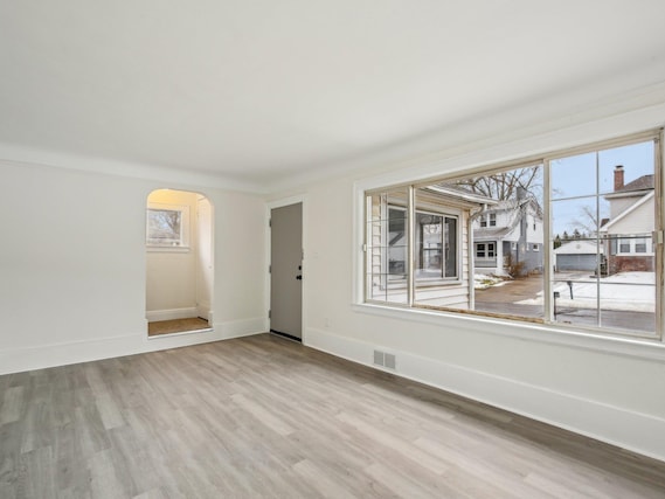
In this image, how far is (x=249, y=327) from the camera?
5.39m

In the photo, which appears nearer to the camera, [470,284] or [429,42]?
[429,42]

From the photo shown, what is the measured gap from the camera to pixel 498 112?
2.78m

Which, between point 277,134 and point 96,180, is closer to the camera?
point 277,134

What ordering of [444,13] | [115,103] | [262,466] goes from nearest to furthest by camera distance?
[444,13], [262,466], [115,103]

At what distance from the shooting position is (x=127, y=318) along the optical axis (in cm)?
427

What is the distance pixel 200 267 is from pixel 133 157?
288 cm

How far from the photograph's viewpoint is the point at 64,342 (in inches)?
152

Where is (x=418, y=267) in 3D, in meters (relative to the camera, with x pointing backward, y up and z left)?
(-4.08, -0.21, -1.03)

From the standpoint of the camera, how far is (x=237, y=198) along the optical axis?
5321 millimetres

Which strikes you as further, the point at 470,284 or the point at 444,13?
the point at 470,284

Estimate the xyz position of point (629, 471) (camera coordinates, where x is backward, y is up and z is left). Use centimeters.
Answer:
(-200, -129, -172)

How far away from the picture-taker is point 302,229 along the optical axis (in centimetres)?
498

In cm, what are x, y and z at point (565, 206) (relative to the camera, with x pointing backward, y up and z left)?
(-261, 33, -176)

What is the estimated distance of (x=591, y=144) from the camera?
96.4 inches

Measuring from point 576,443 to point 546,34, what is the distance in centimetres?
253

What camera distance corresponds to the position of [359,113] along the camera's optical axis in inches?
112

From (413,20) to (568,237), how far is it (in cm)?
194

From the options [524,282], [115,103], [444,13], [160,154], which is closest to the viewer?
[444,13]

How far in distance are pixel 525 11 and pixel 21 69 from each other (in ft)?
9.65

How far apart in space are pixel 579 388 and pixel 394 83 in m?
2.50

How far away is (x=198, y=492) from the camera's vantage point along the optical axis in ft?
5.94

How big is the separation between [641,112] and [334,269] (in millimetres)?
3148
